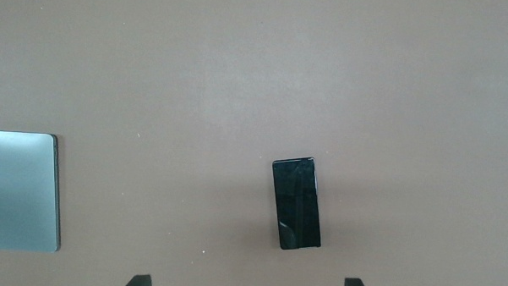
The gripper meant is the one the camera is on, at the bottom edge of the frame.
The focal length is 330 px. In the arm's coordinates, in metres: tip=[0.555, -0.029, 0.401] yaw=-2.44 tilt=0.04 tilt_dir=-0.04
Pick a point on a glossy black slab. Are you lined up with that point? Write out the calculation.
Glossy black slab: at (296, 182)
Going straight down, the gripper lands at: (270, 179)
Gap right in the image ≈ 0.044 m
Gap up in the image ≈ -0.003 m
Image right, in the arm's axes = (cos(yaw), sin(yaw)) = (cos(-2.44), sin(-2.44)) = (-0.764, -0.645)
Image up, in the arm's axes = (-sin(yaw), cos(yaw)) = (0.645, -0.764)
Move = gap right × image right + gap up × image up = 0.044 × (-0.764, -0.645) + (-0.003) × (0.645, -0.764) = (-0.036, -0.026) m
Target = tip + move = (0.555, -0.029) + (-0.036, -0.026) = (0.519, -0.055) m
Distance to move = √((-0.036)² + (-0.026)²) = 0.044 m
Lined up (within 0.02 m)? 0.044 ≥ 0.02, so no
